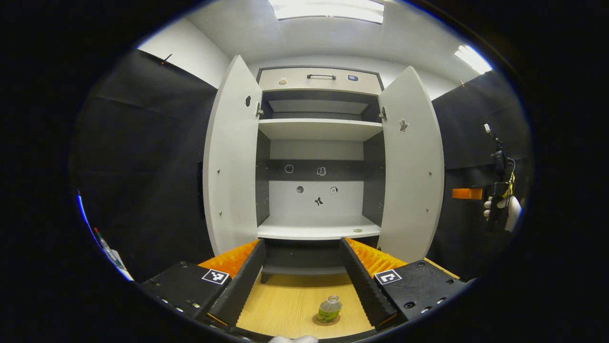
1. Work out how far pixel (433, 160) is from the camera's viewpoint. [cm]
25.4cm, roughly.
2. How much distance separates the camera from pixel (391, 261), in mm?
It's 87mm away.
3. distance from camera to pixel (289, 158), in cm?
About 73.0cm.
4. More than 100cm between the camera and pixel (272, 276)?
no
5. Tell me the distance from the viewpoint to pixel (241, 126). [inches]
The camera is 14.7in from pixel (241, 126).
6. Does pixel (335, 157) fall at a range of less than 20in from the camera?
no
